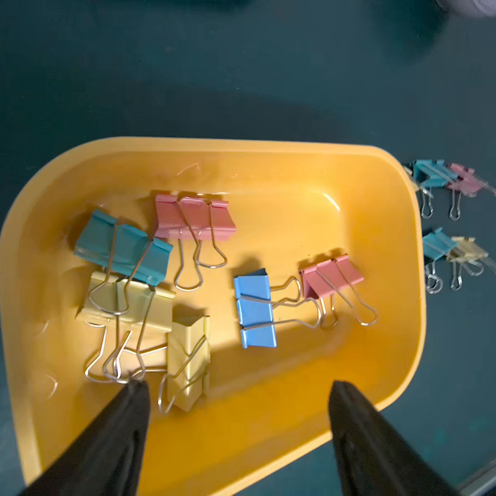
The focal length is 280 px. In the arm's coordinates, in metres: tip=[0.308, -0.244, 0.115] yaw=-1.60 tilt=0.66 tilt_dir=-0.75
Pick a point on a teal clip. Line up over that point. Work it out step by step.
Teal clip: pixel (121, 251)
Where the gripper would land: (177, 328)
Gap right in the image: about -0.032 m
Gap up in the image: about 0.045 m
Image right, in the arm's axes = (cos(yaw), sin(yaw)) = (cos(-1.60), sin(-1.60)) = (-0.029, -1.000)
Image up, in the arm's axes = (-sin(yaw), cos(yaw)) = (1.000, -0.029)
Move = gap right * image right + gap up * image up = -0.032 * (-0.029, -1.000) + 0.045 * (1.000, -0.029) = (0.046, 0.031) m
New position = tip + move = (0.308, -0.244) + (0.046, 0.031) = (0.354, -0.213) m
Length of the move = sqrt(0.046^2 + 0.031^2) = 0.055 m
Lined up before moving (within 0.02 m)? 0.055 >= 0.02, so no
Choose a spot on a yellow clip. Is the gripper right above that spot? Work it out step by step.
Yellow clip: pixel (188, 360)
Where the gripper would land: (177, 328)
Gap right in the image: about 0.006 m
Gap up in the image: about -0.018 m
Image right, in the arm's axes = (cos(yaw), sin(yaw)) = (cos(-1.60), sin(-1.60)) = (-0.029, -1.000)
Image up, in the arm's axes = (-sin(yaw), cos(yaw)) = (1.000, -0.029)
Move = gap right * image right + gap up * image up = 0.006 * (-0.029, -1.000) + (-0.018) * (1.000, -0.029) = (-0.018, -0.005) m
New position = tip + move = (0.308, -0.244) + (-0.018, -0.005) = (0.290, -0.249) m
Length of the move = sqrt((-0.018)^2 + (-0.005)^2) = 0.019 m
Lined up (within 0.02 m)? 0.019 < 0.02, so yes
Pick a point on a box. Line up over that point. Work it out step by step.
Box: pixel (277, 411)
Where the gripper would land: (177, 328)
Gap right in the image: about 0.056 m
Gap up in the image: about -0.050 m
Image right, in the arm's axes = (cos(yaw), sin(yaw)) = (cos(-1.60), sin(-1.60)) = (-0.029, -1.000)
Image up, in the arm's axes = (-sin(yaw), cos(yaw)) = (1.000, -0.029)
Move = gap right * image right + gap up * image up = 0.056 * (-0.029, -1.000) + (-0.050) * (1.000, -0.029) = (-0.052, -0.055) m
New position = tip + move = (0.308, -0.244) + (-0.052, -0.055) = (0.256, -0.299) m
Length of the move = sqrt((-0.052)^2 + (-0.055)^2) = 0.076 m
Lined up before moving (within 0.02 m)? 0.076 >= 0.02, so no
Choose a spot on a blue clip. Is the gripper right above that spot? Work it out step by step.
Blue clip: pixel (254, 312)
Where the gripper would land: (177, 328)
Gap right in the image: about 0.055 m
Gap up in the image: about 0.004 m
Image right, in the arm's axes = (cos(yaw), sin(yaw)) = (cos(-1.60), sin(-1.60)) = (-0.029, -1.000)
Image up, in the arm's axes = (-sin(yaw), cos(yaw)) = (1.000, -0.029)
Move = gap right * image right + gap up * image up = 0.055 * (-0.029, -1.000) + 0.004 * (1.000, -0.029) = (0.002, -0.055) m
New position = tip + move = (0.308, -0.244) + (0.002, -0.055) = (0.310, -0.299) m
Length of the move = sqrt(0.002^2 + (-0.055)^2) = 0.055 m
Lined up (within 0.02 m)? 0.055 >= 0.02, so no
